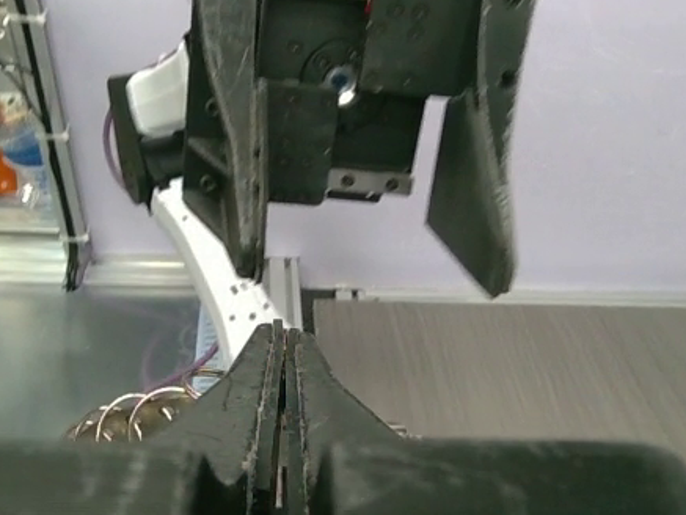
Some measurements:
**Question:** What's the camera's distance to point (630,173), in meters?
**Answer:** Approximately 0.827 meters

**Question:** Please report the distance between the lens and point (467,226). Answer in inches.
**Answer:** Approximately 8.8 inches

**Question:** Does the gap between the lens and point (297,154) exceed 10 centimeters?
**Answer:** Yes

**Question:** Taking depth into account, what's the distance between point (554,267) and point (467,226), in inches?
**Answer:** Approximately 29.5 inches

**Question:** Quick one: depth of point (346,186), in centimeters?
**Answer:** Approximately 26.9 centimeters

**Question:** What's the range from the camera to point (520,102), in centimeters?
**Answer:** Approximately 74.8 centimeters

